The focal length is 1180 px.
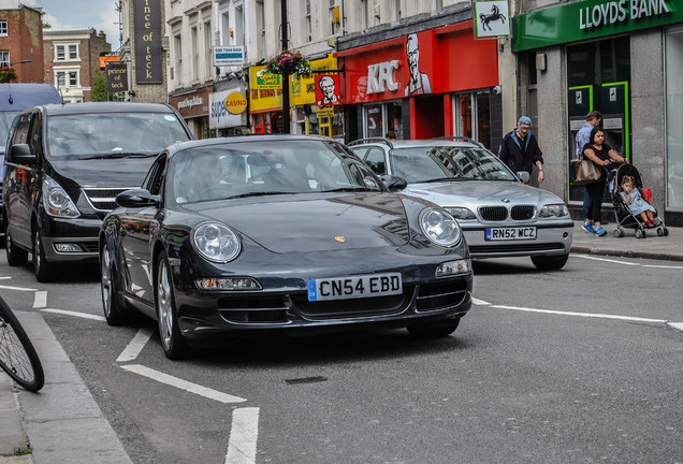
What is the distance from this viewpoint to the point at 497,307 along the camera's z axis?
9438 millimetres

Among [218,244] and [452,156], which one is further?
[452,156]

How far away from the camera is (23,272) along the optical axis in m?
14.9

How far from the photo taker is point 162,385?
6578mm

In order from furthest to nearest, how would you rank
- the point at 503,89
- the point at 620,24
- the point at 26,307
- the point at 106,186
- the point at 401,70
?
1. the point at 401,70
2. the point at 503,89
3. the point at 620,24
4. the point at 106,186
5. the point at 26,307

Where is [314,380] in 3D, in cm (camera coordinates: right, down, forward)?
(-15, 81, 647)

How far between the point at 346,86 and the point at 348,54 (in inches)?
41.6

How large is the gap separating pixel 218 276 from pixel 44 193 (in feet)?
22.4

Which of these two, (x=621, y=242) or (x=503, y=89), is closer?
(x=621, y=242)

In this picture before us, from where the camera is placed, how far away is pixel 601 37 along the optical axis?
2086cm

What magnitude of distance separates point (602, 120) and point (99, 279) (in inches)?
433

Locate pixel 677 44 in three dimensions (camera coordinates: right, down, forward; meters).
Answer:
(5.44, -3.04, 19.19)

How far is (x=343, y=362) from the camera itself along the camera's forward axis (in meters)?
6.99

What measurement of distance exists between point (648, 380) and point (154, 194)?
4.12m

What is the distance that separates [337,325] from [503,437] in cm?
203

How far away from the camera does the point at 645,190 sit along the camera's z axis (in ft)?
55.8

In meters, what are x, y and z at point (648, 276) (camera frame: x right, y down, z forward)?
(3.10, 0.45, 11.99)

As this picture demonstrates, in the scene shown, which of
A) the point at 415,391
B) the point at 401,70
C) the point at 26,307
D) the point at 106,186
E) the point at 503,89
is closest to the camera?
the point at 415,391

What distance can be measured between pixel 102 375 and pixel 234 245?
1.10m

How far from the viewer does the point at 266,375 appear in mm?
6707

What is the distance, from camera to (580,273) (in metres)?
12.6

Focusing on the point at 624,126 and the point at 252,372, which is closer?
the point at 252,372

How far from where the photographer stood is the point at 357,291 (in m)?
6.81
